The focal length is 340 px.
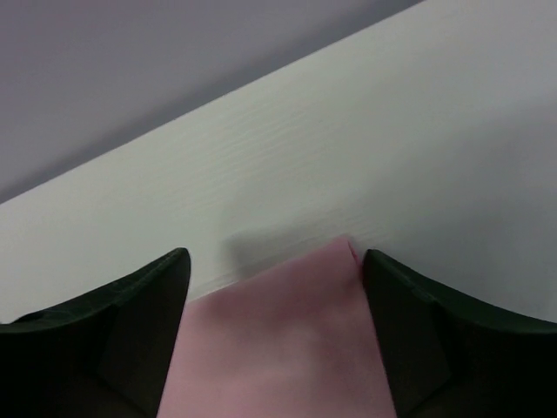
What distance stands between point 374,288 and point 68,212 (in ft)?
0.60

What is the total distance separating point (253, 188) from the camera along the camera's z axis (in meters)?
0.17

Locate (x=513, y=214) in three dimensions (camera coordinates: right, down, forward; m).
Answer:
(0.093, 0.003, 0.133)

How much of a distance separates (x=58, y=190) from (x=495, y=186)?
0.23 metres

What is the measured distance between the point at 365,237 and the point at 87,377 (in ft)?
0.37

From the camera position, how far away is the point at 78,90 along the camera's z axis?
15.2cm

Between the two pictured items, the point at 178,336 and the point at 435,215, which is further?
the point at 178,336

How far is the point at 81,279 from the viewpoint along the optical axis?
0.20m

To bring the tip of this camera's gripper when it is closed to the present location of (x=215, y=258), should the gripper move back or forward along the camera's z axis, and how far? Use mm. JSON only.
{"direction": "forward", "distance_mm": 22}

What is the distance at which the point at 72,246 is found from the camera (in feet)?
0.66

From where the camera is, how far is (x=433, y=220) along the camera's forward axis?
14.2cm

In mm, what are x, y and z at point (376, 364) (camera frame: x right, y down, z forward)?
(42, 66, 143)

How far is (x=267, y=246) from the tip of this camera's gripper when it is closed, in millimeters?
14

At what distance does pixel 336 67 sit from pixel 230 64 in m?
0.05

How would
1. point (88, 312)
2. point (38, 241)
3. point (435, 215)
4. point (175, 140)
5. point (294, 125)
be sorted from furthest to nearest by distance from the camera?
point (38, 241)
point (175, 140)
point (294, 125)
point (435, 215)
point (88, 312)

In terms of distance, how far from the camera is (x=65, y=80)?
0.14 metres

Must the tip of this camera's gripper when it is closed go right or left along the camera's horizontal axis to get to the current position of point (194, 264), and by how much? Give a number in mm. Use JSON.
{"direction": "left", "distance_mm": 39}

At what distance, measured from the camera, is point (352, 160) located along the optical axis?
15.5 cm

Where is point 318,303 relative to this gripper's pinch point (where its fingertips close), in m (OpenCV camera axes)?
(0.022, 0.024, 0.003)

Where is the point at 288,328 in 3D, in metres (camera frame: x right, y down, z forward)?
(0.005, 0.055, 0.156)

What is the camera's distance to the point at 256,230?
0.17 metres

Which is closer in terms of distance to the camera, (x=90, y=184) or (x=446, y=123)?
(x=446, y=123)

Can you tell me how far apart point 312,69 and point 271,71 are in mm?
22

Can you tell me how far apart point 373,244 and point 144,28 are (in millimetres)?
127

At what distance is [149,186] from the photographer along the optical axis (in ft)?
0.62

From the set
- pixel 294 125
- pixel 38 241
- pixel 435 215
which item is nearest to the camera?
pixel 435 215

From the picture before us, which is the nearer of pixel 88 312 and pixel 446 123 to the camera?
pixel 88 312
